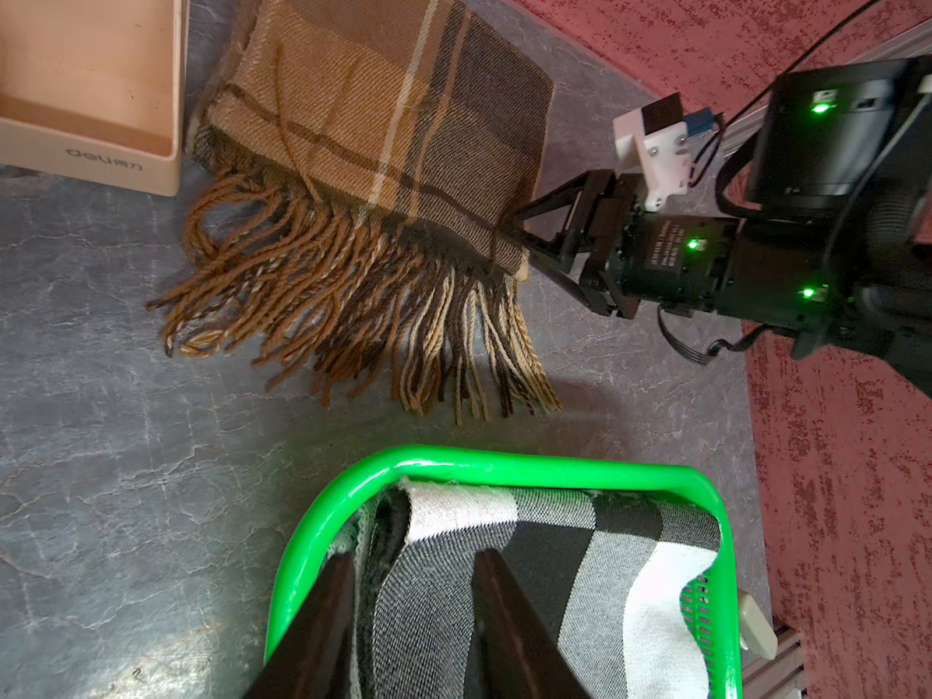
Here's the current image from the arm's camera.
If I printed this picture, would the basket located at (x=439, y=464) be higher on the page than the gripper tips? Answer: yes
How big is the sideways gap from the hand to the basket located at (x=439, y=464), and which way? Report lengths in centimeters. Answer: 1.3 to the right
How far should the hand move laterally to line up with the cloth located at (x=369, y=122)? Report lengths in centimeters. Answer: 3.3 to the left
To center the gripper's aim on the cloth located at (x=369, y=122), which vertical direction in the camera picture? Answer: up
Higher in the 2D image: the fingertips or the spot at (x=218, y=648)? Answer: the fingertips
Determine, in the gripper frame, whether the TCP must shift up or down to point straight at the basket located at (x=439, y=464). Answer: down
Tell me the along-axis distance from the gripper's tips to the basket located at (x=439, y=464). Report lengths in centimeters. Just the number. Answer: 9.2
